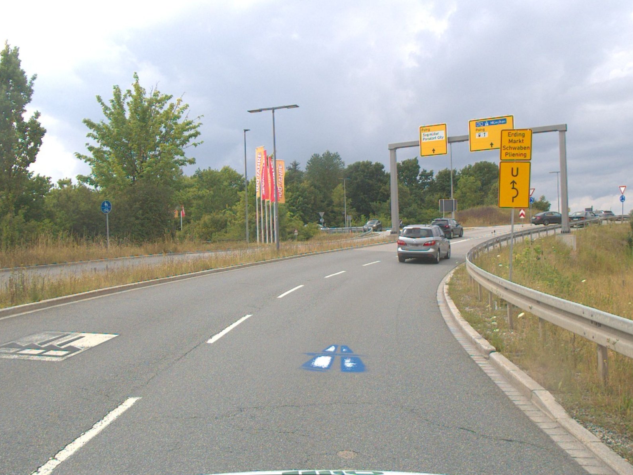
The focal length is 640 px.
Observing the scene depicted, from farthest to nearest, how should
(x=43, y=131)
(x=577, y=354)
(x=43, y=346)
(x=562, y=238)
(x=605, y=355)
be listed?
(x=562, y=238) → (x=43, y=131) → (x=43, y=346) → (x=577, y=354) → (x=605, y=355)

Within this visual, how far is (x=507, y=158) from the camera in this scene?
42.2ft

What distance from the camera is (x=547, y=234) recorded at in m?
43.6

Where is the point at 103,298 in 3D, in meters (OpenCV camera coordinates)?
(-4.51, 1.23, 13.42)

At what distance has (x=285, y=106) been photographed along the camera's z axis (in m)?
30.4

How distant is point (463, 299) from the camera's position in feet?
46.8

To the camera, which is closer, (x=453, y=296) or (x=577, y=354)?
(x=577, y=354)

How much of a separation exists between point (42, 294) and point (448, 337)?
317 inches

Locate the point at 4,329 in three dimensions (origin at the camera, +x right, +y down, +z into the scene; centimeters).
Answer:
(-461, 129, 930)

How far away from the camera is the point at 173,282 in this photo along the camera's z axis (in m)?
17.5

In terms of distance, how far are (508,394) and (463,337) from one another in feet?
11.3

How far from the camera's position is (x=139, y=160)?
38853 mm

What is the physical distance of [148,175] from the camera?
38446 mm

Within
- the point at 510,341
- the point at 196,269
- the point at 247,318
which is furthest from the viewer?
the point at 196,269

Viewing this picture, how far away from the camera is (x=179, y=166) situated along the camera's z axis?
42855 millimetres

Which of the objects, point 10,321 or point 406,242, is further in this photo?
point 406,242

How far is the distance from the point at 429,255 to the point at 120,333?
19.0 m

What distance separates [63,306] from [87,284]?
3511 mm

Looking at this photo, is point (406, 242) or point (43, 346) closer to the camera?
point (43, 346)

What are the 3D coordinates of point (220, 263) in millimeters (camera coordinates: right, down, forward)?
(-3568, 926, 23686)

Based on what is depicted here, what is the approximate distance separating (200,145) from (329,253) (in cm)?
1353

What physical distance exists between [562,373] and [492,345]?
1.71 metres

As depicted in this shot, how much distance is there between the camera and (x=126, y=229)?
35737mm
